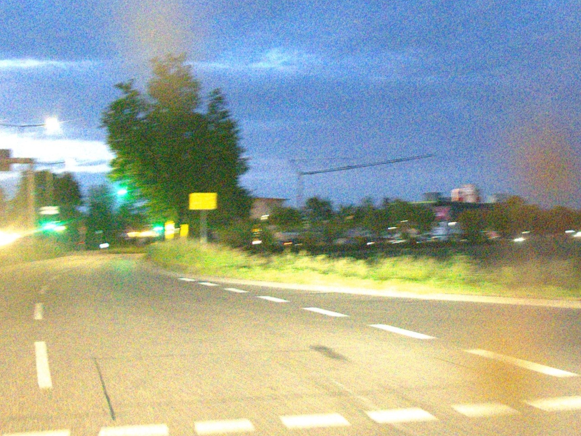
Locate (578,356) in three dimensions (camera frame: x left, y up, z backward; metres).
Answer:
(-3.31, -1.51, -8.26)

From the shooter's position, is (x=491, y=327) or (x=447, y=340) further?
(x=491, y=327)

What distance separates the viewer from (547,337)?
963 cm

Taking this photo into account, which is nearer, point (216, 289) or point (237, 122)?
point (216, 289)

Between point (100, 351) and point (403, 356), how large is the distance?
3905 millimetres

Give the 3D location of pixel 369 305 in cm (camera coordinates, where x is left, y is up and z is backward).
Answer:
(-156, -166, -1433)

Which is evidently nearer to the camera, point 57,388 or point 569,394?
point 569,394

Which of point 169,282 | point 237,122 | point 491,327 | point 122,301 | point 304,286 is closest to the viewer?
point 491,327

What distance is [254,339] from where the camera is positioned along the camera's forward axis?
10.2 m

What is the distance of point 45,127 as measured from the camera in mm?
47182

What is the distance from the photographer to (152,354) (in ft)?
29.7

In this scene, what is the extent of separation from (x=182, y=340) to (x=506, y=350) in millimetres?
4405

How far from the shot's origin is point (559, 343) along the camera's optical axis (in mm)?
9153

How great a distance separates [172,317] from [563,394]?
26.1ft

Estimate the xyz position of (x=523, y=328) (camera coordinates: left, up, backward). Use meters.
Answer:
(-3.46, -1.56, -10.68)

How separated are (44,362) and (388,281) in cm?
1028

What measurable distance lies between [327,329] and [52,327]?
4468mm

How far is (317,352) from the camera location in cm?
892

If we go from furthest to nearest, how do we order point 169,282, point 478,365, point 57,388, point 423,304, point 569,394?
point 169,282, point 423,304, point 478,365, point 57,388, point 569,394

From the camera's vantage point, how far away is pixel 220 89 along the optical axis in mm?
42818

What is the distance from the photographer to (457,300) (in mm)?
15141

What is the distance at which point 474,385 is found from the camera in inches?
266

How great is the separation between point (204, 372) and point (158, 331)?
343 centimetres
